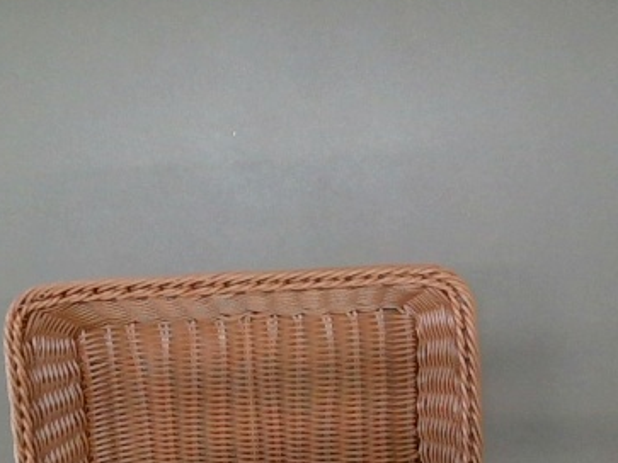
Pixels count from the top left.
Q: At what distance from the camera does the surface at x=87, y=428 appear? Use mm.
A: 523 mm
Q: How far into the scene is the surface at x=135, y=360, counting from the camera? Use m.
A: 0.526 m
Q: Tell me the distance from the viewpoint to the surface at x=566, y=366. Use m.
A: 0.541 m
